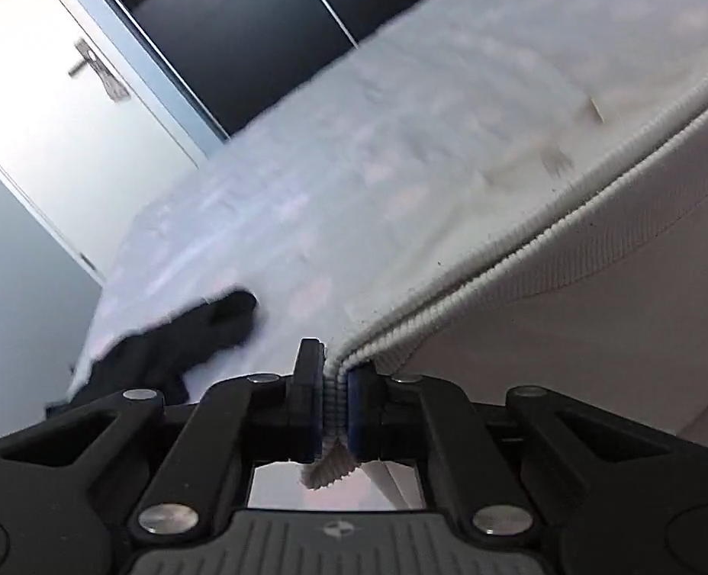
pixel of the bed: <335, 167>
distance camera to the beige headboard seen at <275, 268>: Beige headboard not visible
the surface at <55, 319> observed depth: 2.1 metres
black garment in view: Yes
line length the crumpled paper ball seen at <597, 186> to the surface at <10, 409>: Not visible
